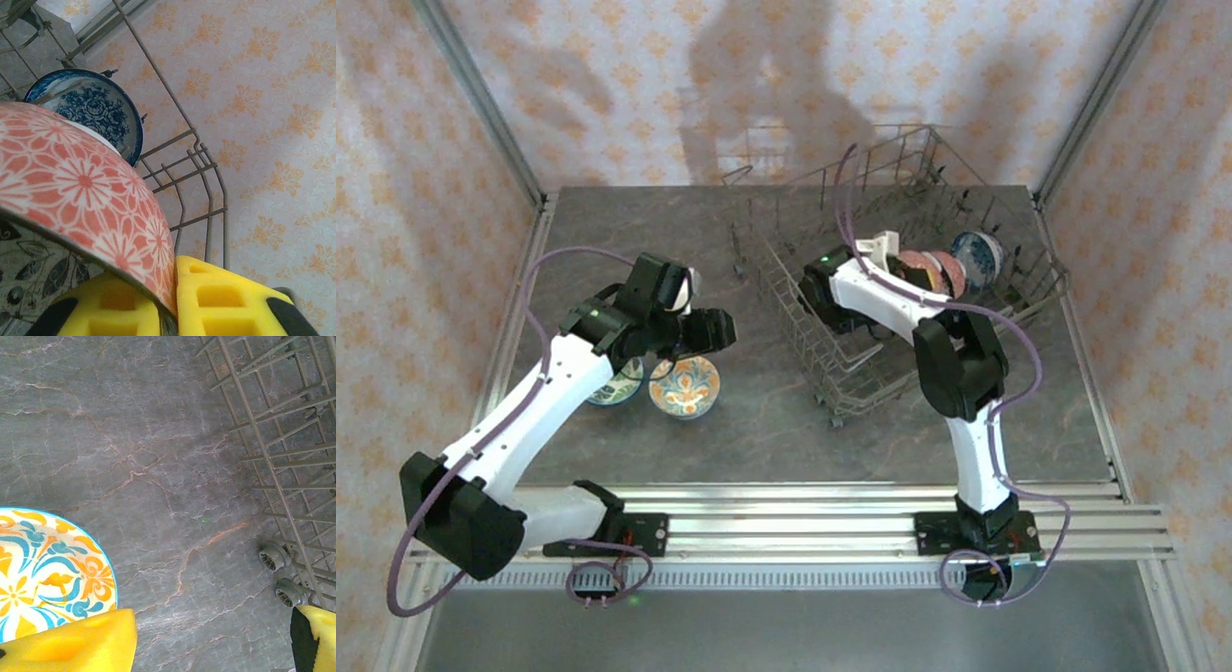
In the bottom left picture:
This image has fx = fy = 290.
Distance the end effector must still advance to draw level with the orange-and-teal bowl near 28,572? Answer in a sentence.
Measured along the approach axis, the fingertips are short of the orange-and-teal bowl near 28,572 by 95 mm.
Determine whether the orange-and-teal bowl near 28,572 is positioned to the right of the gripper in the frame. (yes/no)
no
